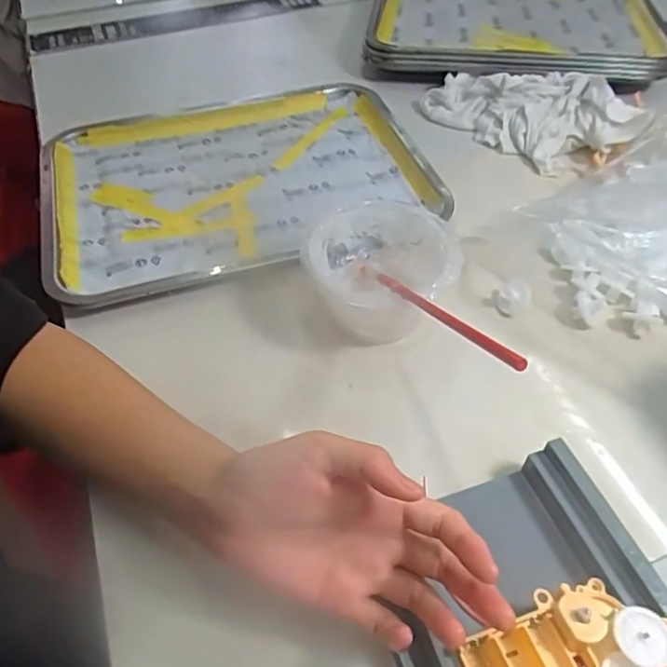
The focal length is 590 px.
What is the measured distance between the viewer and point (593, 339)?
0.46 metres

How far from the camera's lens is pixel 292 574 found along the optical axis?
294 millimetres

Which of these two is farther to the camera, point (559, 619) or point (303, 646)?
point (303, 646)

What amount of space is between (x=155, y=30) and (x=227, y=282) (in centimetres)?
54.4

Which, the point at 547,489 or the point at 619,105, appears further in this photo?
the point at 619,105

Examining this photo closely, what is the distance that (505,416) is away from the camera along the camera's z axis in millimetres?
410

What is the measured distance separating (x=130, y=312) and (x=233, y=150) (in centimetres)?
22.9

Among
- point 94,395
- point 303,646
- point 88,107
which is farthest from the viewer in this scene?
point 88,107

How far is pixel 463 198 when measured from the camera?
61.4cm

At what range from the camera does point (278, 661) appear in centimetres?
32.5

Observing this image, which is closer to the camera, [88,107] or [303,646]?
[303,646]

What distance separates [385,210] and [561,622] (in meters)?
0.30

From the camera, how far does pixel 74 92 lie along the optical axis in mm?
684

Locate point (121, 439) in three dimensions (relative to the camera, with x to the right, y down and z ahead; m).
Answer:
(-0.123, 0.061, 0.344)

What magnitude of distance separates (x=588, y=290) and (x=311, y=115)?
1.179ft

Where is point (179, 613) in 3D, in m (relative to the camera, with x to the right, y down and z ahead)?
(-0.087, 0.159, 0.336)

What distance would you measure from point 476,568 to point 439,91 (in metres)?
0.54

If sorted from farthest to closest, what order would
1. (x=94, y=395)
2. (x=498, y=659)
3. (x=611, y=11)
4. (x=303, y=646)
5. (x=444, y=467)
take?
1. (x=611, y=11)
2. (x=444, y=467)
3. (x=94, y=395)
4. (x=303, y=646)
5. (x=498, y=659)

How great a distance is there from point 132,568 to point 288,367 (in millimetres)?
170

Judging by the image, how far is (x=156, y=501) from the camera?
0.33m

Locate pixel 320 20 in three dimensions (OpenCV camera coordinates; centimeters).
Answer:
(-1.8, -43.5, 82.3)

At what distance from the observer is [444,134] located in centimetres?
64.2

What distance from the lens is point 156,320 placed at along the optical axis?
1.518 ft
